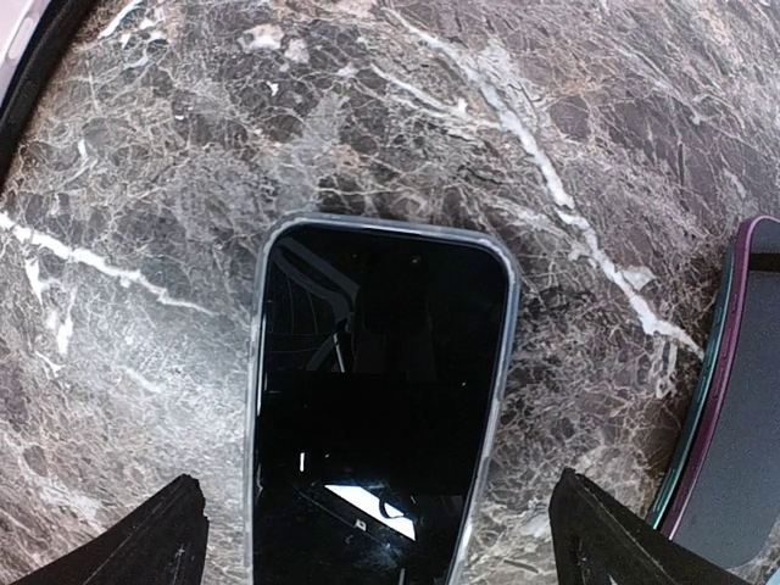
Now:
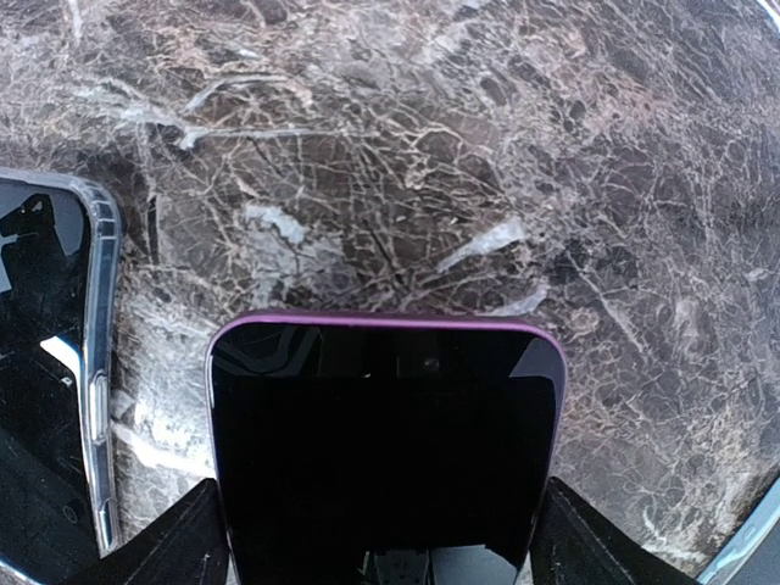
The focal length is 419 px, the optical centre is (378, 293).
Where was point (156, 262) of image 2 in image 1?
[683, 184]
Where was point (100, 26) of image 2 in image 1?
[623, 12]
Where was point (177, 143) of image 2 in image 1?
[691, 118]
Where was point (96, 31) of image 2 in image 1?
[621, 14]
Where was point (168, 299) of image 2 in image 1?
[688, 209]
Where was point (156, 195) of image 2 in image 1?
[683, 144]
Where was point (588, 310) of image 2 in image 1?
out of view
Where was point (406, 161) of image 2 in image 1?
[775, 172]
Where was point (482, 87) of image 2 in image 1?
out of view
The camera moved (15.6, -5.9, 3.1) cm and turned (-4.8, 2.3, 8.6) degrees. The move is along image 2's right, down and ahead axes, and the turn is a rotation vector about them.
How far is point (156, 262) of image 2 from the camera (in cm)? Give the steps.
Match in image 1: (683, 184)
Lens distortion: too large to triangulate
Depth ≈ 9.3 cm
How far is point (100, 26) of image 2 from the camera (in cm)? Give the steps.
Match in image 1: (623, 12)
Lens distortion: too large to triangulate
Depth ≈ 8.5 cm
